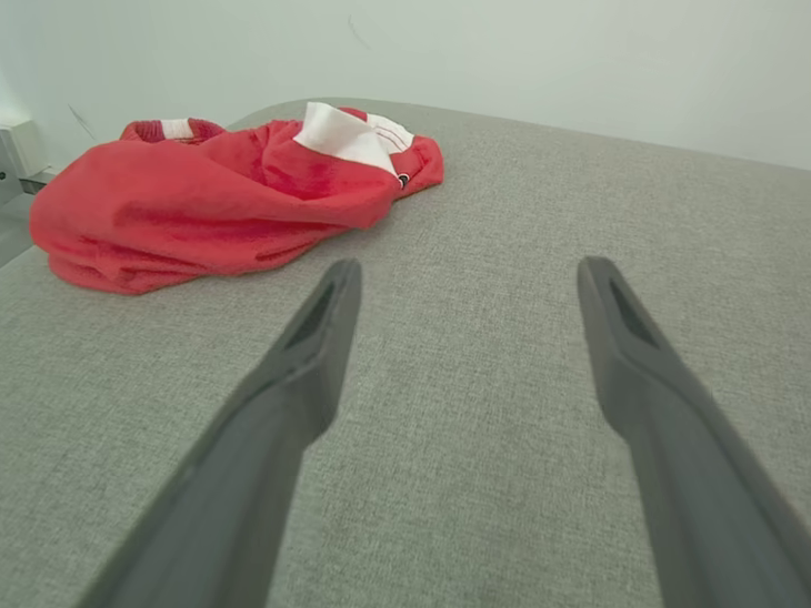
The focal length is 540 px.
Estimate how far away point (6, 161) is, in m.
0.760
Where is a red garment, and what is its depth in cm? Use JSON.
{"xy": [188, 201], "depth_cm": 24.3}
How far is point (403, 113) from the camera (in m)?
0.482
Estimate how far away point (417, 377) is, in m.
0.224
